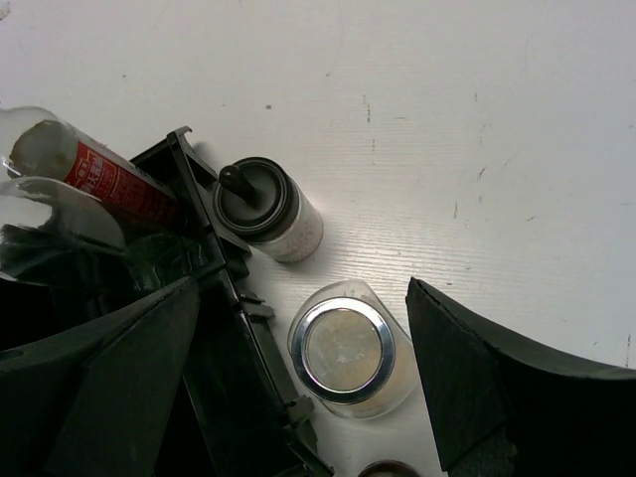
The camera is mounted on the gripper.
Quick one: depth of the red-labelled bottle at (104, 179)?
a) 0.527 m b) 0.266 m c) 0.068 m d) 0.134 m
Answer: b
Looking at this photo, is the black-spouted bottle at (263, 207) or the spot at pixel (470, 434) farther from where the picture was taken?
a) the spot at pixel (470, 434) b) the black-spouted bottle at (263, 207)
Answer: b
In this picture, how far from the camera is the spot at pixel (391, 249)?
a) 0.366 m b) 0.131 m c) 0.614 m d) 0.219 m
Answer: a
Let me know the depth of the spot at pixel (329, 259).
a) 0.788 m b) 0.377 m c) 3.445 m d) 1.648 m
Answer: b
